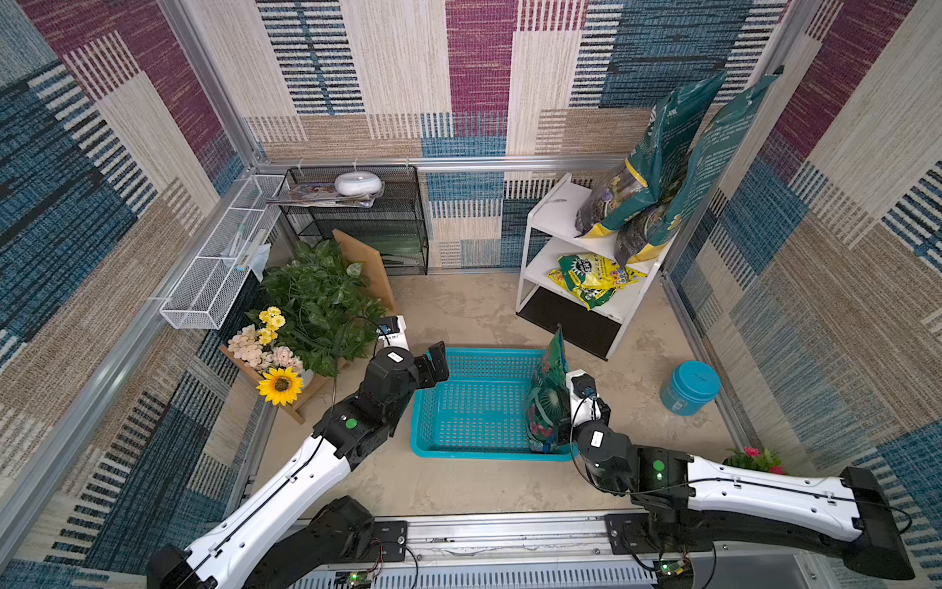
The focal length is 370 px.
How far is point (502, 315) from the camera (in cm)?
111.8
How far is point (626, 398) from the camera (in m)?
0.944
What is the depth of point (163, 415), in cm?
67.9
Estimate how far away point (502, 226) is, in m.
1.146
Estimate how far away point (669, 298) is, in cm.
116.6
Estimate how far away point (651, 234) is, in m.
0.652
